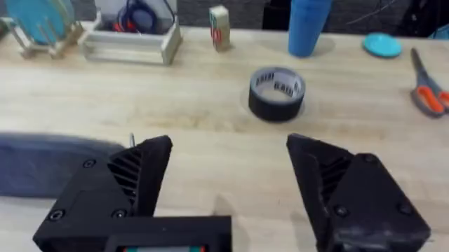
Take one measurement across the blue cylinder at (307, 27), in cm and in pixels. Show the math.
True size ≈ 6.4 cm
Opposite edges: (289, 26), (322, 29)
Size in the image = √((322 - 289)² + (29 - 26)²) = 33 px
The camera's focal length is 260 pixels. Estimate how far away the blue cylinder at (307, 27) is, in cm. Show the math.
Depth = focal length × true size / size in the image = 260 × 6.4 / 33 = 50.4 cm
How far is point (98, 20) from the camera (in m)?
0.572
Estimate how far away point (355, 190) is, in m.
0.119
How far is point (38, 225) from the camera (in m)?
0.335
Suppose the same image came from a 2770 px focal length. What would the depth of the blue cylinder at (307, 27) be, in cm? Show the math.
Depth = focal length × true size / size in the image = 2770 × 6.4 / 33 = 537.2 cm
